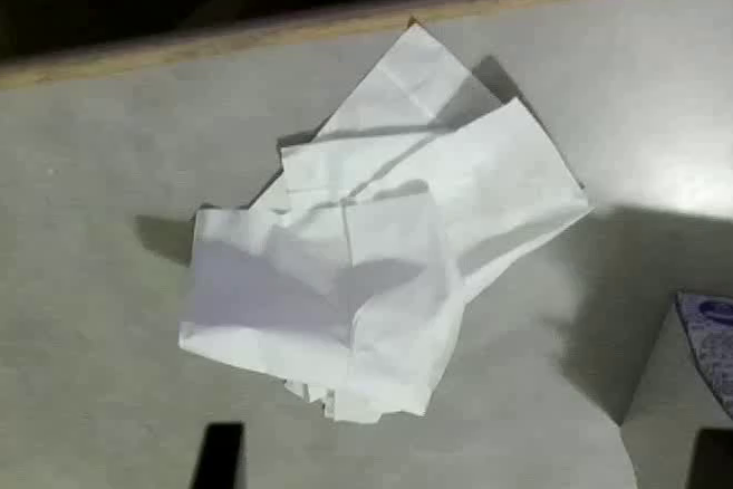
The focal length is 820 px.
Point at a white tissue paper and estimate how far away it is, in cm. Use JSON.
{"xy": [426, 191], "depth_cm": 48.2}
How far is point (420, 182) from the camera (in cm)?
48.1
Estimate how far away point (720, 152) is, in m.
0.455
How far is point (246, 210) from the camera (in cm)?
51.0
